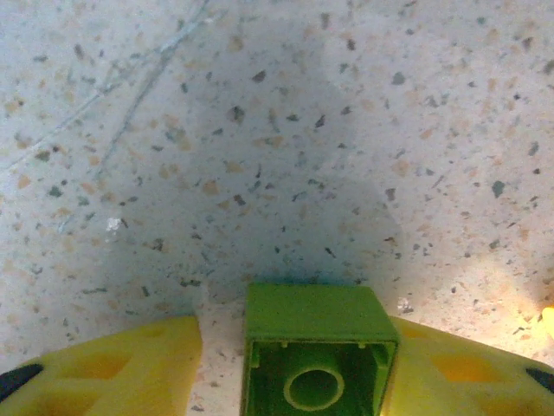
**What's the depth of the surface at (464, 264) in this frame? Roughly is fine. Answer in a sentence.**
In camera coordinates, the surface at (464, 264) has a depth of 9 cm.

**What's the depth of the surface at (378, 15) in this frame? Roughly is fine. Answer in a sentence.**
In camera coordinates, the surface at (378, 15) has a depth of 7 cm.

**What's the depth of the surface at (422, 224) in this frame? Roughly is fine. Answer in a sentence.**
In camera coordinates, the surface at (422, 224) has a depth of 9 cm.

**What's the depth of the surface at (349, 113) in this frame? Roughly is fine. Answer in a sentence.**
In camera coordinates, the surface at (349, 113) has a depth of 8 cm.

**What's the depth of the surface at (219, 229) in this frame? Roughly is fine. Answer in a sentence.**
In camera coordinates, the surface at (219, 229) has a depth of 8 cm.

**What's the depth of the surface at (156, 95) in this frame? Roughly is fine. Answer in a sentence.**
In camera coordinates, the surface at (156, 95) has a depth of 7 cm.

